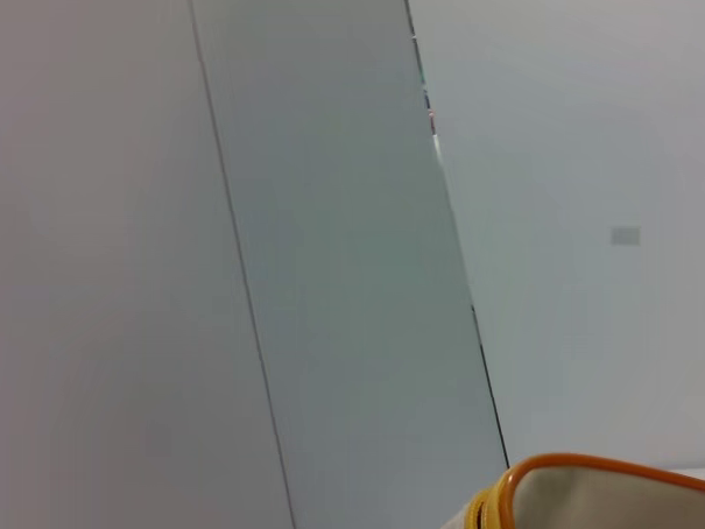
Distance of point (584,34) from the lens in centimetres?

85

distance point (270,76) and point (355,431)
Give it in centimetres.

35

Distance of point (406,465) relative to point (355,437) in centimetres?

9

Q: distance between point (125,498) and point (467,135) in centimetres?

64

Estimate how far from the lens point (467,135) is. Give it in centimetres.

93

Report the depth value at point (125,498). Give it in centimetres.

47

